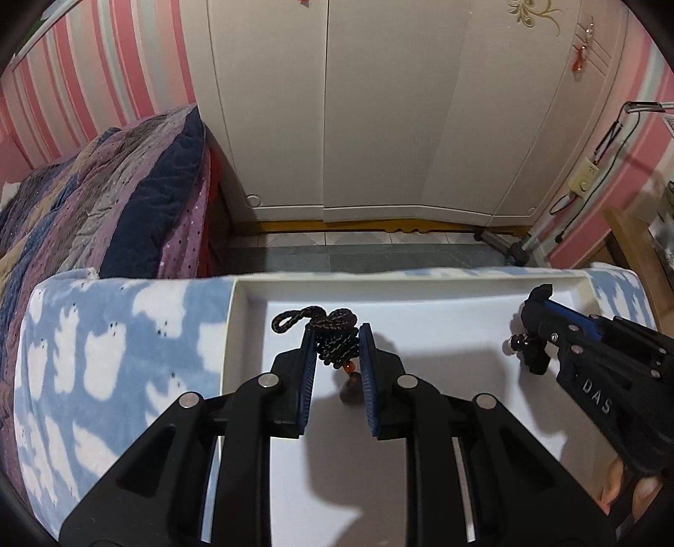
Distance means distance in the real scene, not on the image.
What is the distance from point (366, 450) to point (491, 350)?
0.393 ft

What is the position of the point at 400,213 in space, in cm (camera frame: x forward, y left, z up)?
(110.0, -27.9, 24.3)

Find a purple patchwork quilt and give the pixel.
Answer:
[105,197]

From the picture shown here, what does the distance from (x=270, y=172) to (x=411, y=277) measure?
0.841 m

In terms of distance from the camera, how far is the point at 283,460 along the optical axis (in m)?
0.128

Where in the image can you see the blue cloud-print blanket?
[105,349]

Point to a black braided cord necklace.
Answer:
(333, 333)

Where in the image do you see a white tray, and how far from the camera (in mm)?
(442,306), 187 mm

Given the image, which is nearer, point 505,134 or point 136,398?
point 136,398

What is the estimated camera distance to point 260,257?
1.095 metres

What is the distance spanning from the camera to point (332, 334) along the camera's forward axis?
118mm

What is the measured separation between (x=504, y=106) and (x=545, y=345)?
2.909ft

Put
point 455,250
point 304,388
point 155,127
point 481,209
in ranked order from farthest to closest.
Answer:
point 455,250
point 481,209
point 155,127
point 304,388

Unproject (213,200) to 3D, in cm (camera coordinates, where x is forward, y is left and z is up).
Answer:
(75.0, 39.6, 22.0)

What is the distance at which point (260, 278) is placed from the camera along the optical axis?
0.155 m

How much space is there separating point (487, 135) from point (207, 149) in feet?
3.175

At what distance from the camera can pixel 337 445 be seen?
0.135 metres

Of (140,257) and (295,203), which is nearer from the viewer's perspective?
(140,257)

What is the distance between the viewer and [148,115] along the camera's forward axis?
103.3 cm

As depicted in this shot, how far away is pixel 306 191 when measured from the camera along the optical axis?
96.2cm

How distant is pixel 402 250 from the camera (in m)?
1.162
